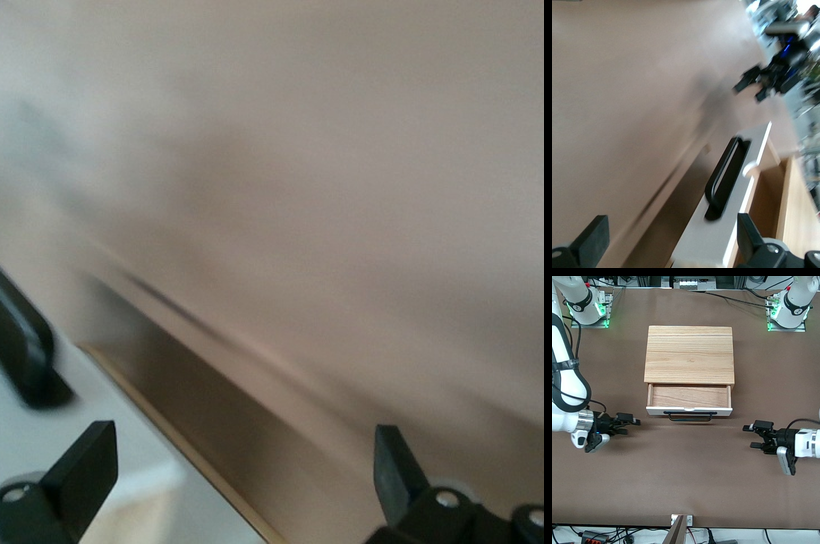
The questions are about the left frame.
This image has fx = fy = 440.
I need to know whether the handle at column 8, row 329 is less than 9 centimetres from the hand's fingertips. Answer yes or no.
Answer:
no
